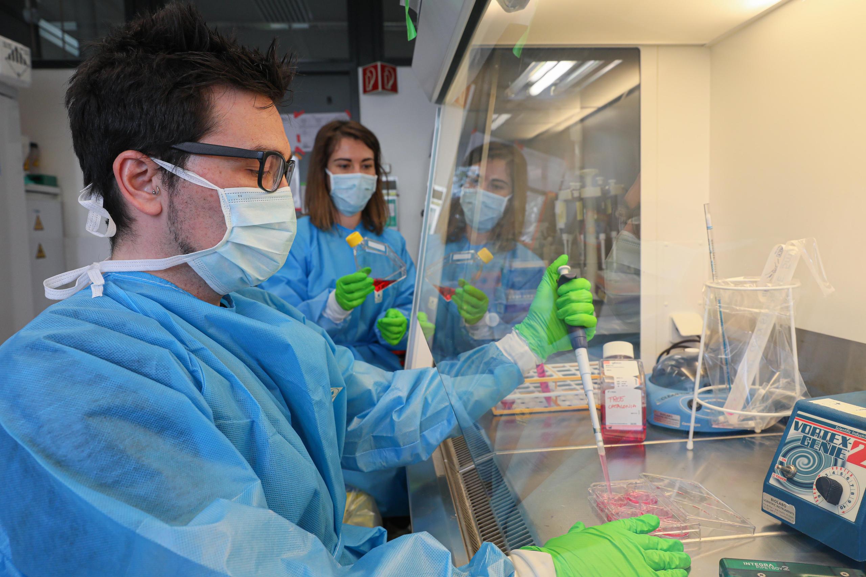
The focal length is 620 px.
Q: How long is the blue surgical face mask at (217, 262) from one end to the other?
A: 258 millimetres
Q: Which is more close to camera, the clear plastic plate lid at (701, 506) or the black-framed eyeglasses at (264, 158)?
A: the clear plastic plate lid
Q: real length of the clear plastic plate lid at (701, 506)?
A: 109 millimetres
